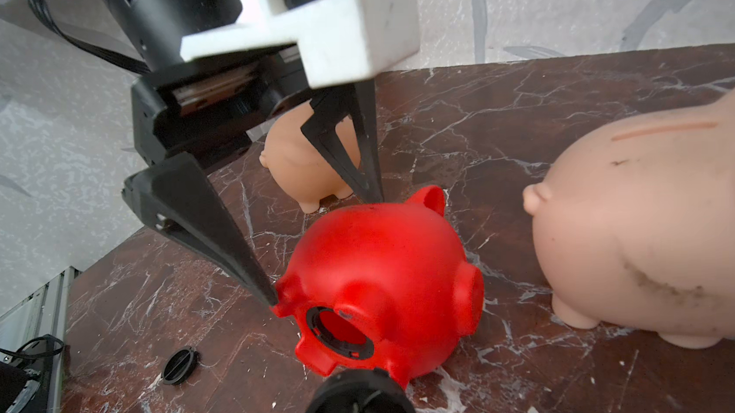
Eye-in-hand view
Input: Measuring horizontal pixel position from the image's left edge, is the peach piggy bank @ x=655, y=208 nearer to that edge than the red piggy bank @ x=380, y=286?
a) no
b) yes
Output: a
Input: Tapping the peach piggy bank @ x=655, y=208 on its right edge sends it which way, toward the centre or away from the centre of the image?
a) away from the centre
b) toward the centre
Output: b
